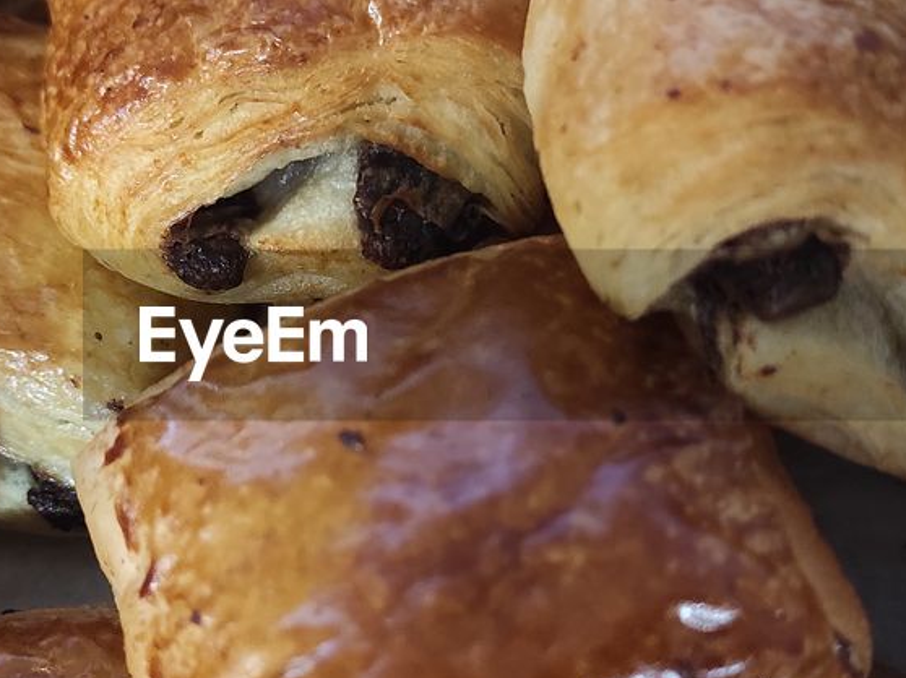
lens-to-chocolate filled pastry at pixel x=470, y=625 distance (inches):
9.3
